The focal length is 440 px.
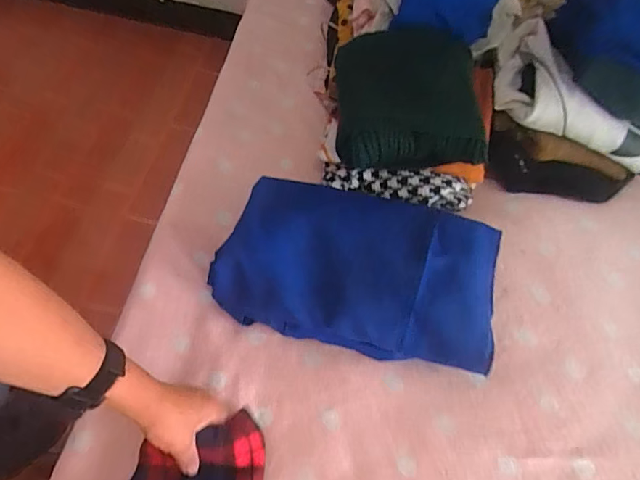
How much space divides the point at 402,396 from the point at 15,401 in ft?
1.747

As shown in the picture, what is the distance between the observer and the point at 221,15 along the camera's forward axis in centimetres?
145.5

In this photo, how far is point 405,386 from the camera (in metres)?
0.550

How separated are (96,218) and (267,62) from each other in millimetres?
696

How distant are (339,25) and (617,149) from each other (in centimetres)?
46.1

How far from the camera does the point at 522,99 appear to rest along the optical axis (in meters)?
0.609

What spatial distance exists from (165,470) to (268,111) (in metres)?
0.572

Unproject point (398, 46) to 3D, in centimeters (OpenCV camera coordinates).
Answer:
(11.2, -27.8, 63.9)

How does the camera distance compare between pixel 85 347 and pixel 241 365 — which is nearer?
pixel 85 347

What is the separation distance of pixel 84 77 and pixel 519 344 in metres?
1.542

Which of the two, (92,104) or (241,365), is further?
(92,104)

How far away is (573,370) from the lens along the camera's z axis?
566mm

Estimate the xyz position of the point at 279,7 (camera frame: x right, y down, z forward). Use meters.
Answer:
(-0.084, -0.484, 0.923)

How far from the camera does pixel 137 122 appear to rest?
1394mm

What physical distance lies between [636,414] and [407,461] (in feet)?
0.977

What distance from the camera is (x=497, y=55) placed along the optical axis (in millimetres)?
652

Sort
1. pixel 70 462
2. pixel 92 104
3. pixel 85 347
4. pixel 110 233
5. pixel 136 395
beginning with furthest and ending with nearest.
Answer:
pixel 92 104 > pixel 110 233 > pixel 70 462 > pixel 136 395 > pixel 85 347

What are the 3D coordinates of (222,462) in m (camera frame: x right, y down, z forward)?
(-0.108, 0.245, 0.489)

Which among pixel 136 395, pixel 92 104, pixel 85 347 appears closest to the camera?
pixel 85 347

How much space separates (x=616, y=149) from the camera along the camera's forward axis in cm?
62.9

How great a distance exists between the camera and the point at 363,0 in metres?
0.662

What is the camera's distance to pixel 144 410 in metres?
0.427

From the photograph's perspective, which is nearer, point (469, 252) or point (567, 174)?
point (469, 252)
